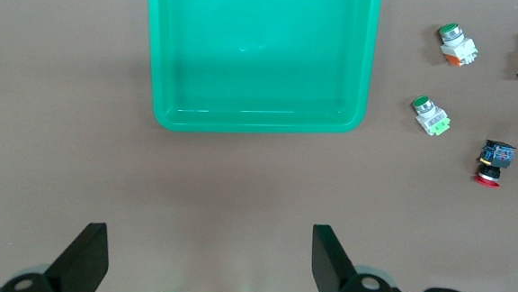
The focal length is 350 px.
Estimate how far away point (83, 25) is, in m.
0.521
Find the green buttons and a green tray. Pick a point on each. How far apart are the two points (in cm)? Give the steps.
Green buttons: at (432, 116), depth ≈ 56.3 cm
Green tray: at (267, 42), depth ≈ 54.0 cm
Difference in the image plane ≈ 29.4 cm
Depth difference = 56.3 - 54.0 = 2.3 cm
Straight-line distance = √(difference in the image plane² + depth difference²) = √(29.4² + 2.3²) = 29.5 cm
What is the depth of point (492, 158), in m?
0.584
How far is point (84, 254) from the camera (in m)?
0.127
